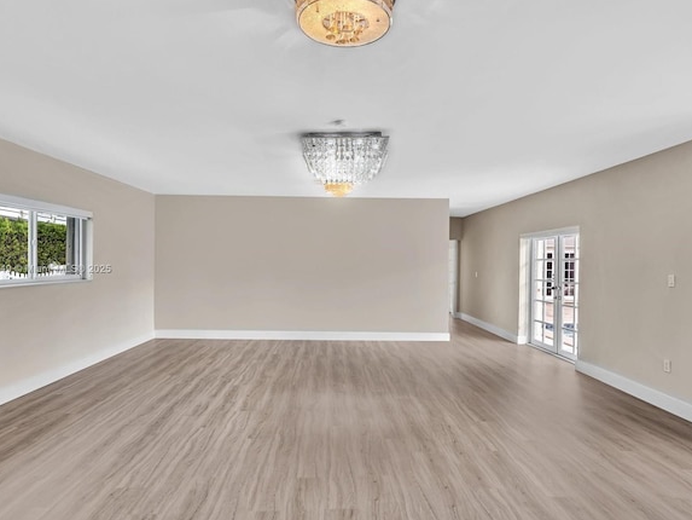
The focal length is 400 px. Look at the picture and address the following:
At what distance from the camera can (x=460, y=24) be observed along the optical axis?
6.29 ft

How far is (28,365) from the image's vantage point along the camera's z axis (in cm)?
402

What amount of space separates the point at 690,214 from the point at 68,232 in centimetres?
667

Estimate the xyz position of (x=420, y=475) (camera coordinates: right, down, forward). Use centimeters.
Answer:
(49, 142, 256)

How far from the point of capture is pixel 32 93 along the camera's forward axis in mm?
2699

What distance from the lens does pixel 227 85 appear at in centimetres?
258

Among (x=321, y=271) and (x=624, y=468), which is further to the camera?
(x=321, y=271)

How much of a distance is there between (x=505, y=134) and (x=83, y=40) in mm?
3119

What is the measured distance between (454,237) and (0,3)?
9051 millimetres

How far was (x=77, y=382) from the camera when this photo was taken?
437 centimetres

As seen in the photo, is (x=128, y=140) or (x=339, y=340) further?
(x=339, y=340)

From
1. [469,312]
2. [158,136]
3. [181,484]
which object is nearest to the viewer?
[181,484]

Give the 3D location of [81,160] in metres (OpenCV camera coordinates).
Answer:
(-3.02, -1.13, 4.52)

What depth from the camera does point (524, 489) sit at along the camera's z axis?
7.98ft

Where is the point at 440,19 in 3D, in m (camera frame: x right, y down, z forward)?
(0.44, -1.12, 1.88)

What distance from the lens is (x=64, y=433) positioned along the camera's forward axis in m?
3.11

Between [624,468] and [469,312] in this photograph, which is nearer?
[624,468]

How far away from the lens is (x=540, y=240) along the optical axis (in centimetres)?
651

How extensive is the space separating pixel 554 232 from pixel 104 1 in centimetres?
586

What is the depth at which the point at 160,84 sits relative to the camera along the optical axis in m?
2.55

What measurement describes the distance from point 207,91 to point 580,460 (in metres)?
3.66

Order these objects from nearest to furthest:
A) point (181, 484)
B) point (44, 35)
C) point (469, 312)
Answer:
point (44, 35), point (181, 484), point (469, 312)

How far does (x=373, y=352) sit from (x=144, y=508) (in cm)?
422
